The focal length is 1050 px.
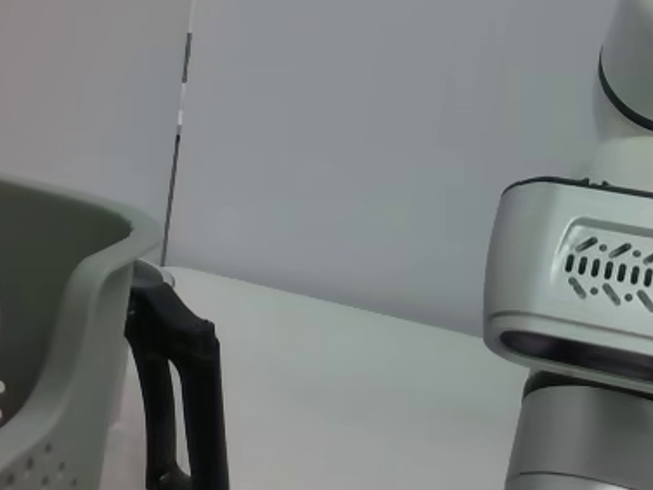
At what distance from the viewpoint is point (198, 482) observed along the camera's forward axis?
1.695ft

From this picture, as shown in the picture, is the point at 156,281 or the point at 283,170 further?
the point at 283,170

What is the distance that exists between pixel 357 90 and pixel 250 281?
201 mm

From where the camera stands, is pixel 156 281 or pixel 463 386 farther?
pixel 463 386

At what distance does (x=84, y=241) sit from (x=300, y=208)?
1.856 feet

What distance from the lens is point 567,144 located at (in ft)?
2.816

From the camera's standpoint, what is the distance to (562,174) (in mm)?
865

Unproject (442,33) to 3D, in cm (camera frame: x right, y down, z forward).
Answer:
(9.6, -17.5, 86.3)

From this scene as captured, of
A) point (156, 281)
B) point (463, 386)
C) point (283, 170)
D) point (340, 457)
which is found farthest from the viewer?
point (283, 170)

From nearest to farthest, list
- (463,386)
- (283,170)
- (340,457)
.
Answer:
(340,457) < (463,386) < (283,170)

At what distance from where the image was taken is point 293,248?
941 mm

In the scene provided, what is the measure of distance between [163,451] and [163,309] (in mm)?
75

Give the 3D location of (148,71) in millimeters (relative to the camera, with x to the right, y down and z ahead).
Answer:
(-151, -148, 909)

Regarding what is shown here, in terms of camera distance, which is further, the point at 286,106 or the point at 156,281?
the point at 286,106

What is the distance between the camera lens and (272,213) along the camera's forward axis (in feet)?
3.075

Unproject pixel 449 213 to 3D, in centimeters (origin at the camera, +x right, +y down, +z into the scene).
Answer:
(10.5, -2.7, 89.7)

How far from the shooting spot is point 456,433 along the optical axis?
0.705 m

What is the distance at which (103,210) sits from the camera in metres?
0.361

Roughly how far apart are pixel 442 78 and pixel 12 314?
1.817ft

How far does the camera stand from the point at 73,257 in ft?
1.219

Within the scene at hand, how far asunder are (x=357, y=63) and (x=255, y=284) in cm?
21.7

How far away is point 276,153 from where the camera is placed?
3.028 feet

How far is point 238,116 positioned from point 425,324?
243 mm
